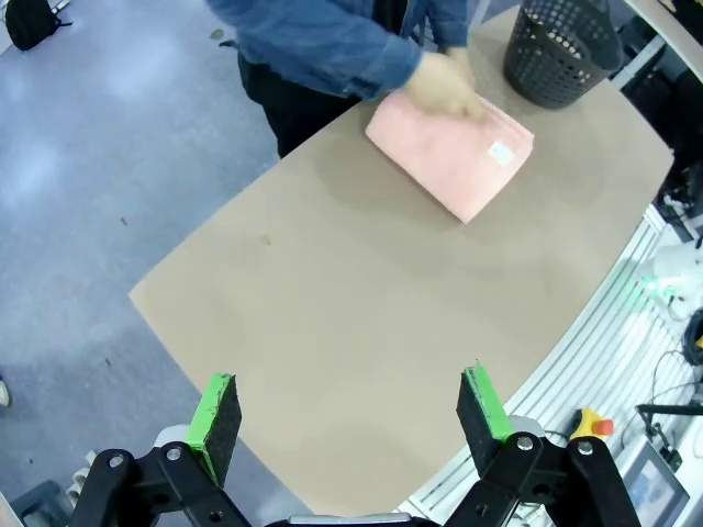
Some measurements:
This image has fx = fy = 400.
Measure how far the small white tag at pixel (502,154) and the spot at pixel (349,74) are from each other. No need to be exact.
Answer:
about 0.27 m
depth of the small white tag at pixel (502,154)
No need to be exact.
Answer:
about 0.58 m
Distance of the spot at pixel (653,457) from the lens? No need to be exact.
Answer:
about 0.71 m
how far away is the spot at pixel (399,368) from the camera in this shot
No need to be exact.
Answer:
about 0.65 m
What's the spatial distance between the spot at pixel (653,457) and the spot at pixel (22,157)? No need to be exact.
Answer:
about 2.92 m
Looking at this photo, what's the depth of the spot at pixel (134,383)? No need to be exact.
Answer:
about 1.44 m
What's the as-the-crow-flies distance from the spot at pixel (134,383) to the spot at pixel (198,235)? No need to be exact.
Answer:
about 1.12 m
how far the spot at pixel (51,344) from the spot at pixel (399,368)
No need to be exact.
Answer:
about 1.65 m
